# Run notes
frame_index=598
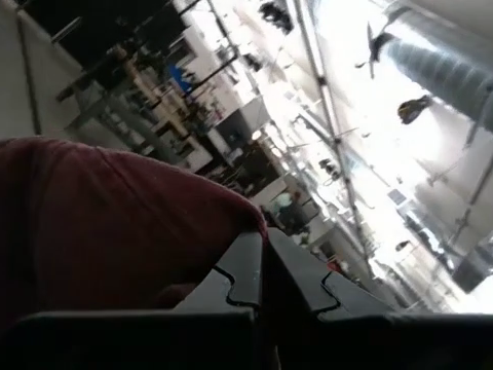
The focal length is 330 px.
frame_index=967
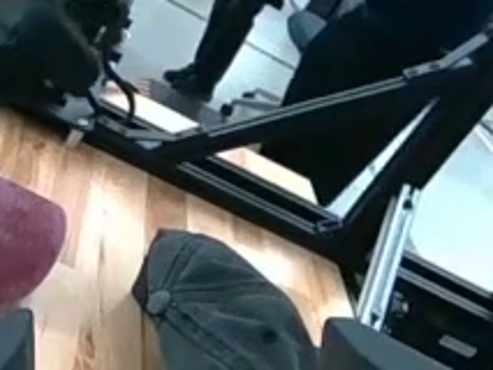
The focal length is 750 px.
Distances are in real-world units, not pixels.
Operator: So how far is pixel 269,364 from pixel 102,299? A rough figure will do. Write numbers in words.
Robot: Eighteen centimetres.
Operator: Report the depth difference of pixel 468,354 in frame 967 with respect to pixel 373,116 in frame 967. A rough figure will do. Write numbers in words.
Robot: Twenty centimetres.
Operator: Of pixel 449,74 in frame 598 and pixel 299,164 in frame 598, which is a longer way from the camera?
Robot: Pixel 299,164 in frame 598.
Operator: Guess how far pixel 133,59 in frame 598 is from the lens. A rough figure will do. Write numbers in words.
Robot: Three hundred thirty-two centimetres.
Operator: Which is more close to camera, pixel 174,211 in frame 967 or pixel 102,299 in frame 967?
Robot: Pixel 102,299 in frame 967.
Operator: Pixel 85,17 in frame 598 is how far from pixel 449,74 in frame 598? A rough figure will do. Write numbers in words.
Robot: Three hundred eighty-three centimetres.
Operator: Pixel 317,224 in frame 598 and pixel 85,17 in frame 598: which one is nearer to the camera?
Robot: Pixel 85,17 in frame 598.
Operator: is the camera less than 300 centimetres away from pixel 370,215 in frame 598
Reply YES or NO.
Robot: NO.
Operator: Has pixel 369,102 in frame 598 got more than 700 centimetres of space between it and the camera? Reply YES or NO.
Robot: NO.
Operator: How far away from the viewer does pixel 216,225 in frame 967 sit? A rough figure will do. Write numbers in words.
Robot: Eighty-two centimetres.
